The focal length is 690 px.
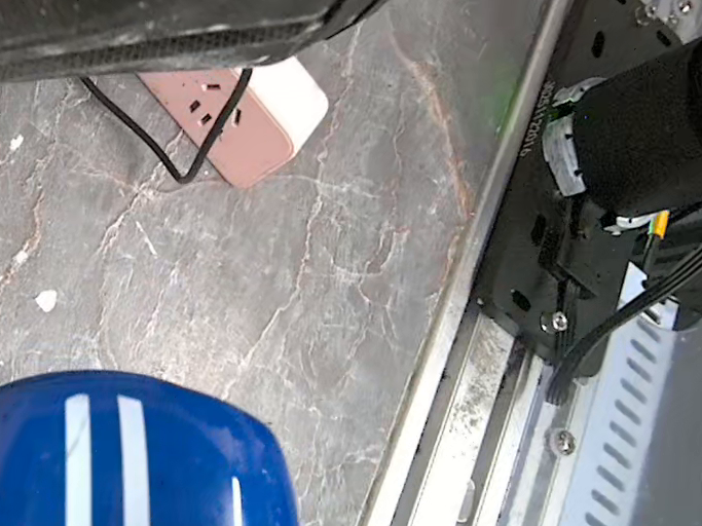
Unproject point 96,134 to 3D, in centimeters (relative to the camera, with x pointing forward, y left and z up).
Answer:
(24.6, 9.3, 4.6)

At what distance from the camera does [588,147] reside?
366 millimetres

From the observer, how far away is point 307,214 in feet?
0.99

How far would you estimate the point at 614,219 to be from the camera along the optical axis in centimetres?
38.5

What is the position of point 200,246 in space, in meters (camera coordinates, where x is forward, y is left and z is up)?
(0.266, 0.058, 0.007)

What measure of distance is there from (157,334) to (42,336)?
0.145ft

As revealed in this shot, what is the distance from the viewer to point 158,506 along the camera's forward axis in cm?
7.3

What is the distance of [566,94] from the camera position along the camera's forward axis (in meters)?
0.39

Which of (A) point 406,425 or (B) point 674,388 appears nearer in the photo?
(A) point 406,425

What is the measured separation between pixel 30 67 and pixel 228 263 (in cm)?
17.5

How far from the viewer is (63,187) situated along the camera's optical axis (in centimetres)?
23.4

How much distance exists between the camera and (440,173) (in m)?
0.35

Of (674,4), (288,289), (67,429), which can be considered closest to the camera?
(67,429)

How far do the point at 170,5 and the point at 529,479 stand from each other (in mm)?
299

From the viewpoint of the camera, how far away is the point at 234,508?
3.08 inches

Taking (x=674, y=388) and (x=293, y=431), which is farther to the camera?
(x=674, y=388)

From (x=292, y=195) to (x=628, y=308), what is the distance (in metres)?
0.15
